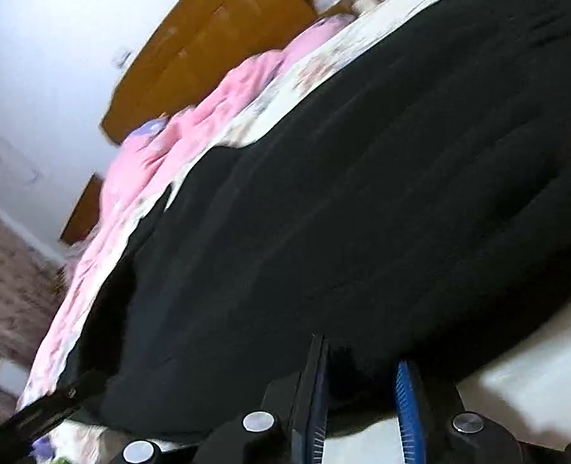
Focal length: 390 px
Please tell me the depth of the point at (206, 33) as seen from the camera. I need it in cm. Use a full sentence.
Answer: In camera coordinates, the point at (206, 33) has a depth of 176.4 centimeters.
what depth is the point at (302, 55) at
I need it in cm. Tell me briefly.
Answer: The depth at the point at (302, 55) is 129.9 centimeters.
How far away does the point at (509, 333) sit from the point where this was shot, in cm? Use a full sentence.
Answer: The camera is separated from the point at (509, 333) by 10.3 centimeters.
I'd like to know which is nearer the camera: the point at (340, 428) or the point at (90, 181). Use a full sentence.
Answer: Of the point at (90, 181) and the point at (340, 428), the one nearer the lens is the point at (340, 428).
what's the real distance the point at (302, 55) to the point at (247, 152)
I need it in cm. Use a full sentence.
Answer: The distance of the point at (302, 55) from the point at (247, 152) is about 111.3 centimeters.
How much farther than the point at (439, 275) is the point at (247, 152) from the camera, in cm? Use a full sentence.
Answer: How much farther the point at (247, 152) is than the point at (439, 275) from the camera: 22.2 centimeters.
